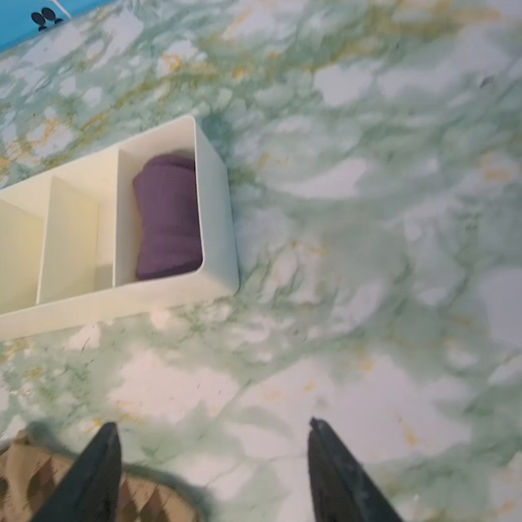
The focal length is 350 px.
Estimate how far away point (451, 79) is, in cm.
26.1
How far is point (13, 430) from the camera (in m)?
0.33
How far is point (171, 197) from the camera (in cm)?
26.0
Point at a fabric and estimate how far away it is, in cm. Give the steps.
Pixel: (165, 189)
Endpoints: (160, 156), (170, 276)
Apparent span = sqrt((170 - 160)^2 + (276 - 156)^2) = 120 px
True span: about 8.9 cm
Distance from the camera = focal length * true span / apparent span = 350 * 8.9 / 120 = 26.0 cm
